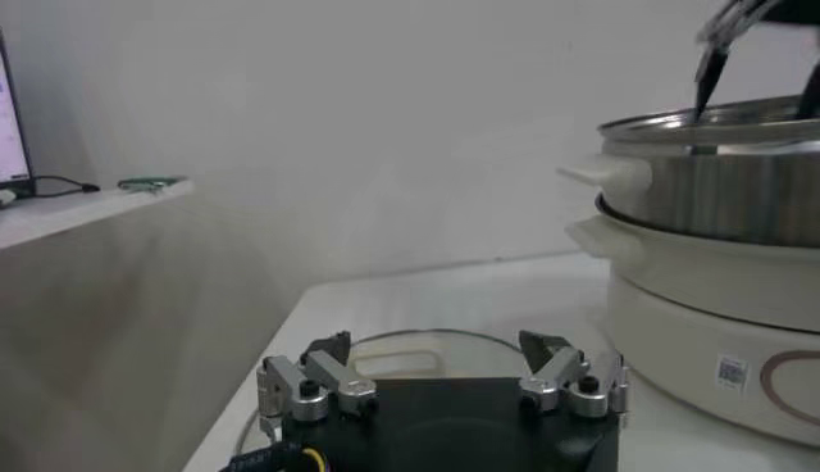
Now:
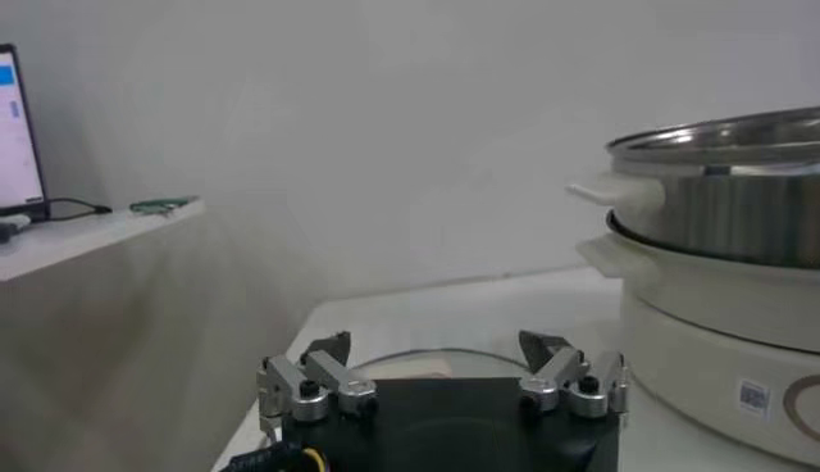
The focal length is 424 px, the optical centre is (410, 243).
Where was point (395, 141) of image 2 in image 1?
[387, 124]
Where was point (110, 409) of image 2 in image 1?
[99, 390]
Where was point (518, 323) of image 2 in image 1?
[511, 307]
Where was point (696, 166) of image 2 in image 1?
[683, 146]
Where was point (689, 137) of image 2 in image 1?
[680, 123]
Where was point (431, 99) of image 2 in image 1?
[424, 81]
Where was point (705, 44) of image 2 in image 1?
[698, 31]
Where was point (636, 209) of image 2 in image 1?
[624, 189]
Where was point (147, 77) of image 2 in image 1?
[136, 53]
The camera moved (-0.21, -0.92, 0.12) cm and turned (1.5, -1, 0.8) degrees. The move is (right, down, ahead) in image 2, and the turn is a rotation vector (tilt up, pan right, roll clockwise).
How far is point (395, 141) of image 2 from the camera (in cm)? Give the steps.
Match in image 1: (387, 124)
Lens distortion: small
Corrected for the turn = (387, 124) rotated by (-1.5, 1, -0.8) degrees = (393, 136)
Disparity in y = 136 − 141 = -5 px, too small to triangulate
Depth ≈ 66.7 cm
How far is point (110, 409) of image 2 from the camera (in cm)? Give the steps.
Match in image 1: (99, 390)
Lens distortion: small
Corrected for the turn = (99, 390) rotated by (-1.5, 1, -0.8) degrees = (109, 405)
Disparity in y = 405 − 409 = -4 px, too small to triangulate
Depth ≈ 84.3 cm
